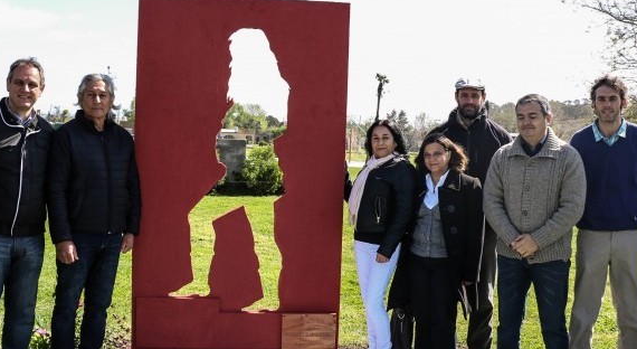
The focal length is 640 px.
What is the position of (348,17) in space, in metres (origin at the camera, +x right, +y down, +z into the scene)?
(0.21, -1.12, 4.65)

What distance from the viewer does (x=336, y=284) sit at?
4.75 metres

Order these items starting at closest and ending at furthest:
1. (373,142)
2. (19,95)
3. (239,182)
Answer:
(19,95)
(373,142)
(239,182)

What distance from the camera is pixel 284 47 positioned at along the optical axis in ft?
15.1

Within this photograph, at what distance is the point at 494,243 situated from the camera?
15.3ft

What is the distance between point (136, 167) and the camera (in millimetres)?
4284

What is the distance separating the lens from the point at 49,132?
385 cm

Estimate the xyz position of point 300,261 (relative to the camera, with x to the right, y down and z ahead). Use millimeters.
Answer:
(-139, 640, 4729)

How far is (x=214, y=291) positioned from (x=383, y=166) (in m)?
1.56

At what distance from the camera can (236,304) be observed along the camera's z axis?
15.5 feet

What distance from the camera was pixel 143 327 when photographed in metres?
4.58

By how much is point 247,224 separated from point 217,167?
1.57ft

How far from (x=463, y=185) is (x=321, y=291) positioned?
1.32 metres

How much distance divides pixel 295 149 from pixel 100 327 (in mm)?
1828

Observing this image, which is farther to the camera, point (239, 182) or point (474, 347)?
point (239, 182)

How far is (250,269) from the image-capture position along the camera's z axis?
4721 millimetres

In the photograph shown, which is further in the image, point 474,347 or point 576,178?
point 474,347

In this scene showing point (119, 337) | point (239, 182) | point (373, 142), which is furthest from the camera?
point (239, 182)

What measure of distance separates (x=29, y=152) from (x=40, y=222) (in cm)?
43

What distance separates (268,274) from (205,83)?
382cm

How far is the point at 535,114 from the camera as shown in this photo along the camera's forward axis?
3994 millimetres

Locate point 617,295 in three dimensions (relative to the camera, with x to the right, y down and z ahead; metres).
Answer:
(1.93, 0.79, 4.27)
